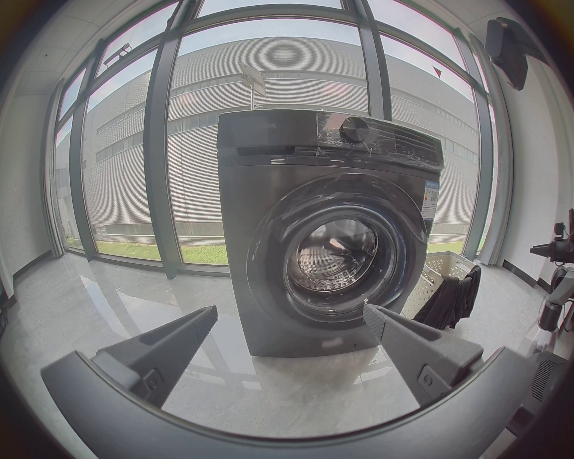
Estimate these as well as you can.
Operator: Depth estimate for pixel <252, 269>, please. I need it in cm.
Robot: 34.7 cm
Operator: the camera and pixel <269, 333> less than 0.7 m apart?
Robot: Yes
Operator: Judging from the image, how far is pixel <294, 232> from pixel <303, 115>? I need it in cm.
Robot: 24.6 cm
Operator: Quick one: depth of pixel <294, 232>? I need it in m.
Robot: 0.328 m
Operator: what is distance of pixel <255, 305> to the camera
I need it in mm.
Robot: 418 mm
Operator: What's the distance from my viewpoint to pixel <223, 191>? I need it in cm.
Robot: 32.3 cm
